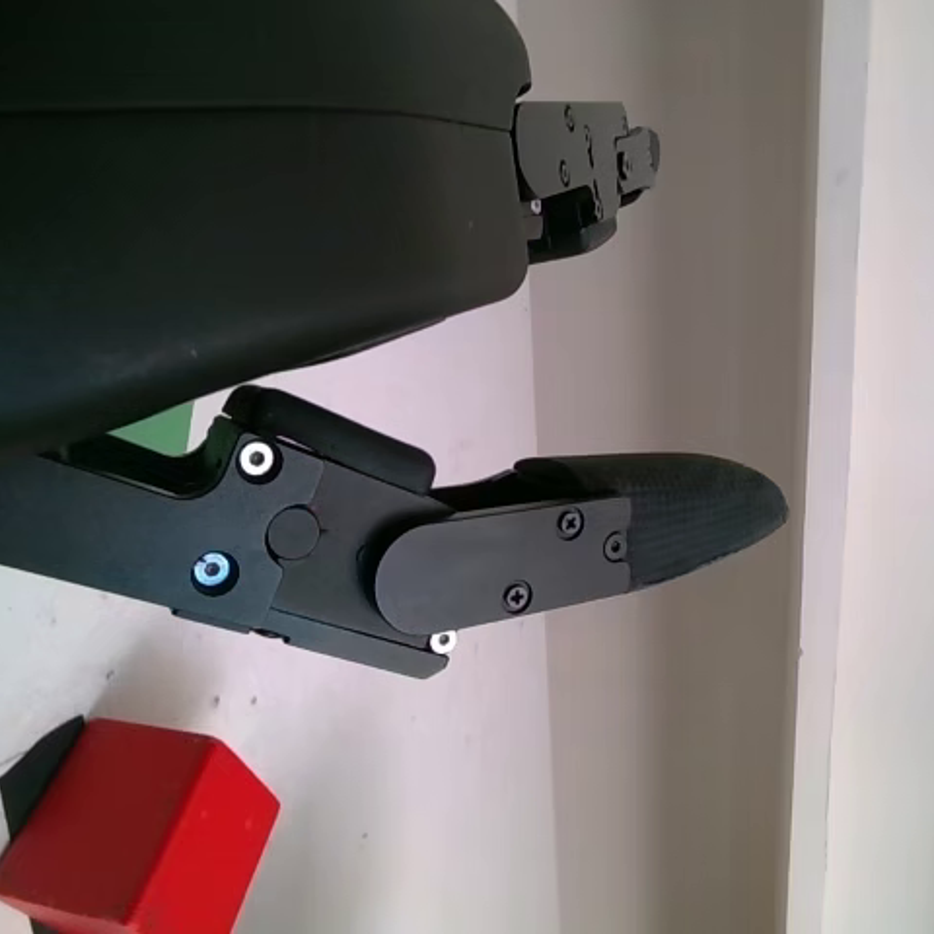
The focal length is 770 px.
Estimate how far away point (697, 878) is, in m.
0.722
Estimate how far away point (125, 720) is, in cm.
23.0
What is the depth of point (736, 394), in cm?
60.1
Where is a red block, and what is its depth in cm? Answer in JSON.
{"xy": [144, 837], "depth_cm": 19.2}
